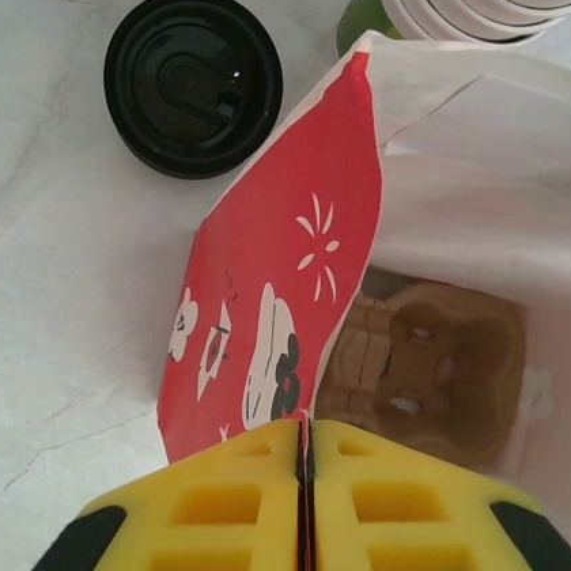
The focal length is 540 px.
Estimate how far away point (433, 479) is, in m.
0.068
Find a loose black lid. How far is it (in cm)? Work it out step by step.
Position in the image: (193, 82)
Edges: (117, 127), (268, 36)
Span in pixels = √((268 − 117)² + (127 − 36)²) = 176 px
True span ≈ 9.0 cm
Distance = focal length × true span ÷ span in pixels = 540 × 9.0 ÷ 176 = 27.6 cm
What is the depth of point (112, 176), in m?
0.312
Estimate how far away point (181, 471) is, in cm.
7.1
